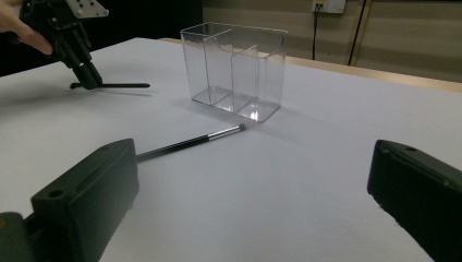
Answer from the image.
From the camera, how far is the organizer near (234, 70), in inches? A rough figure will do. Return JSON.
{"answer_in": 11}
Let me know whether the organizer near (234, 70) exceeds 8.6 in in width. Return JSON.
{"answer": false}
